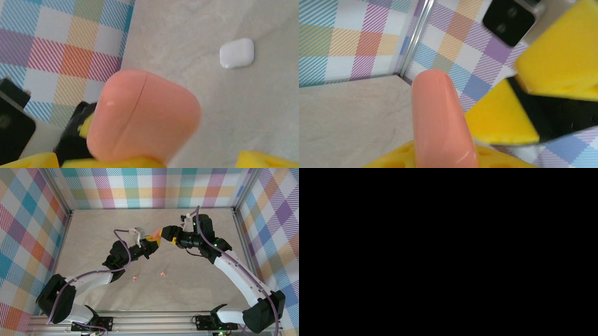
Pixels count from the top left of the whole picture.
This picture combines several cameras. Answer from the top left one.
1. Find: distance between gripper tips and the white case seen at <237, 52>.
14 inches
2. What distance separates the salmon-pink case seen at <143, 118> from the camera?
4 inches
